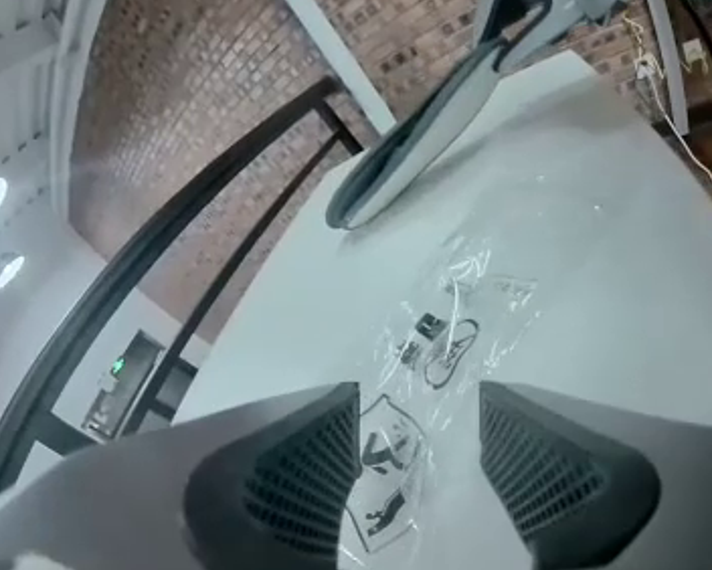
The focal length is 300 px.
Prompt: Estimate the camera's range to point (229,102). No need to be exact. Say it as you would aloud.
Response: one hundred fifty-six centimetres

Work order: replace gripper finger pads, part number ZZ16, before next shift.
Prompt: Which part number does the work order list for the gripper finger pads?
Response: ZZ16

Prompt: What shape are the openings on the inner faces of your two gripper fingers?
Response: They are long, narrow slots arranged side by side in rows.

Prompt: Tell me which of point (154,320) and point (429,290) sits nearer to the lens.
Response: point (429,290)

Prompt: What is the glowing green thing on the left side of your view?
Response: A lit sign

Prompt: Check: the spot at (448,324) nearer than 28 centimetres to camera? Return a boolean.
Response: true

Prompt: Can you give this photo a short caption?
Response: Gripper over clear plastic on a white table

